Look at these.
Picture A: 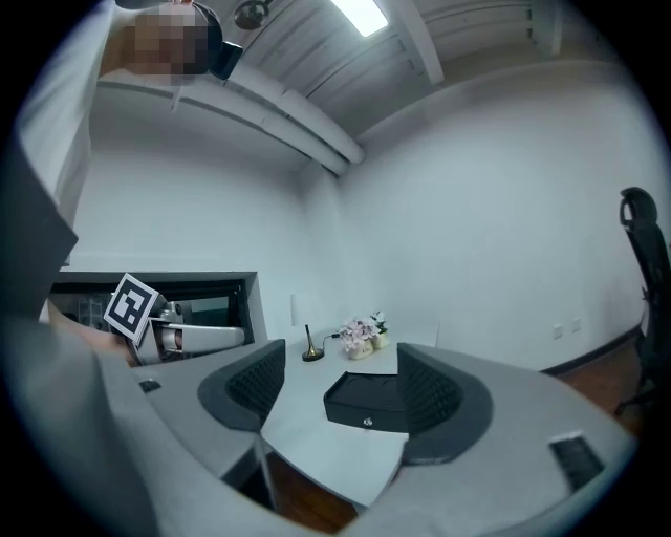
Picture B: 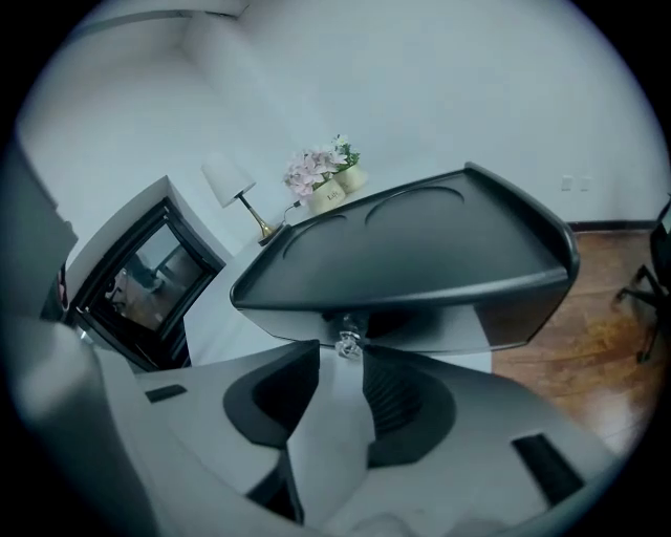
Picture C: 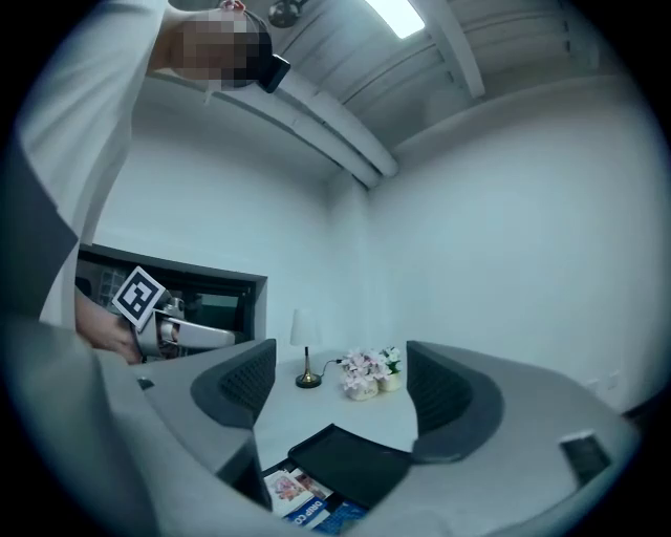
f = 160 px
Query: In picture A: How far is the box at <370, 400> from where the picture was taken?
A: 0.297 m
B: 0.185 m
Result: A: 0.297 m
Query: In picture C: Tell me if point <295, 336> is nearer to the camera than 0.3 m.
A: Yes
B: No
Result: B: No
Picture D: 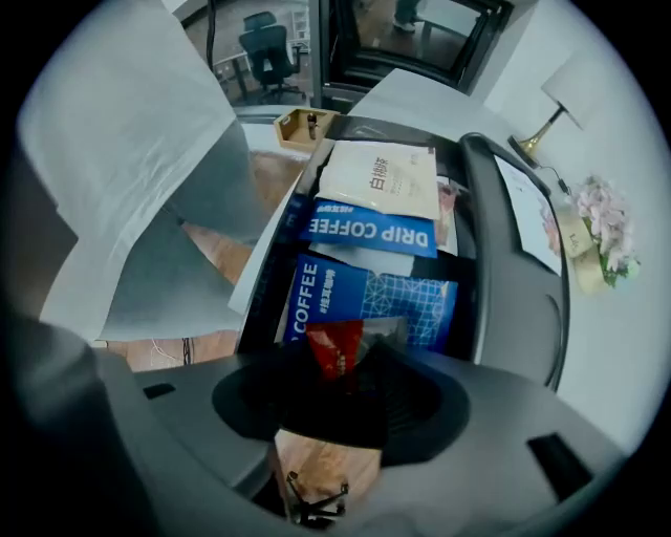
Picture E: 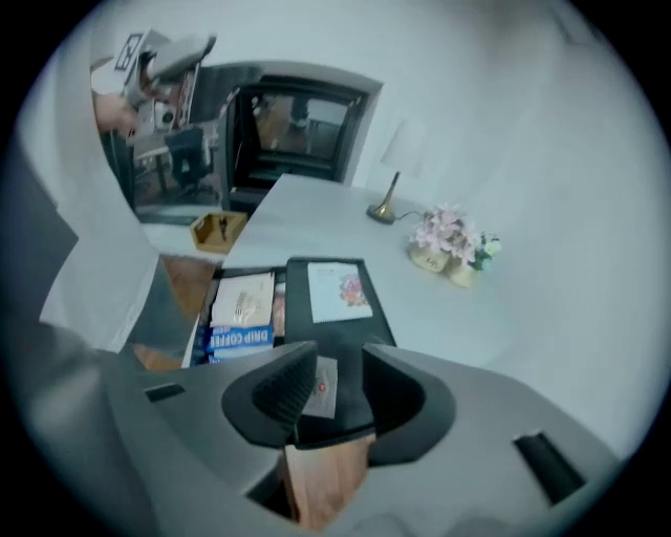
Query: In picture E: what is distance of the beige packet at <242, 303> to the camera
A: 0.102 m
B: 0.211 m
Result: B: 0.211 m
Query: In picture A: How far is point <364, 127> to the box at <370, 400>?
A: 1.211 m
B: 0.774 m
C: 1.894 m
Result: C: 1.894 m
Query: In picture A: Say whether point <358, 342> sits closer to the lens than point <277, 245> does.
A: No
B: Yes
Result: B: Yes
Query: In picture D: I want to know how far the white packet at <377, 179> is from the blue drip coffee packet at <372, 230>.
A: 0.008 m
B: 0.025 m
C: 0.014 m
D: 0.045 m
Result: D: 0.045 m
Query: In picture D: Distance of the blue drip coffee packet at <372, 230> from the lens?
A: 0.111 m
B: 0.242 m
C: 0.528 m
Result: A: 0.111 m
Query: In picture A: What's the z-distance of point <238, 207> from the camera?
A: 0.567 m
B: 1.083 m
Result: B: 1.083 m
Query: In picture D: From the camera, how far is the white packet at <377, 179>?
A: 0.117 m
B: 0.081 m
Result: A: 0.117 m
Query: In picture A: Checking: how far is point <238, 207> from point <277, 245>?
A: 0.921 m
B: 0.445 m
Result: B: 0.445 m
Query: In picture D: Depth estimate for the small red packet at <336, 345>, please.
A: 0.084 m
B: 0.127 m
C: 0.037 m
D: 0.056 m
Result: A: 0.084 m
